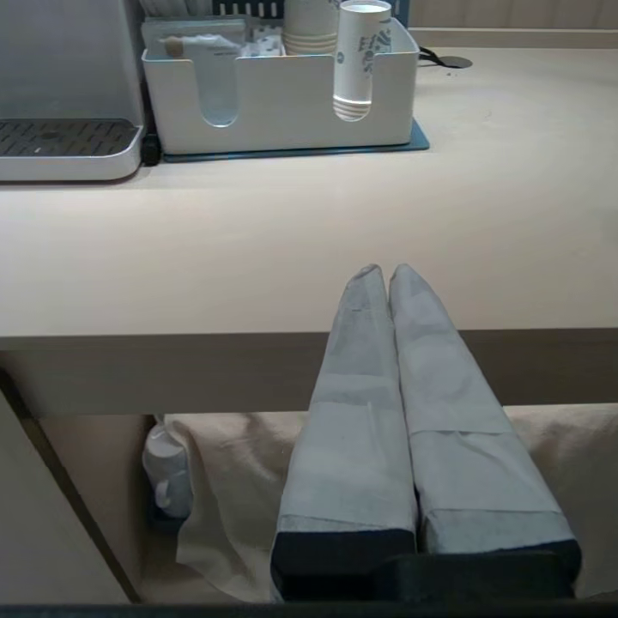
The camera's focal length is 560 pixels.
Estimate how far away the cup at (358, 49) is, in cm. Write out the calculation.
True size ≈ 4.7 cm
Endpoints: (337, 48), (383, 52)
Size in pixels = √((383 - 337)² + (52 - 48)²) = 46 px
Depth = focal length × true size / size in pixels = 560 × 4.7 / 46 = 57.2 cm
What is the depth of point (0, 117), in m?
0.608
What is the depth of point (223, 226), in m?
0.509
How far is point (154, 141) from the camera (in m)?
0.595
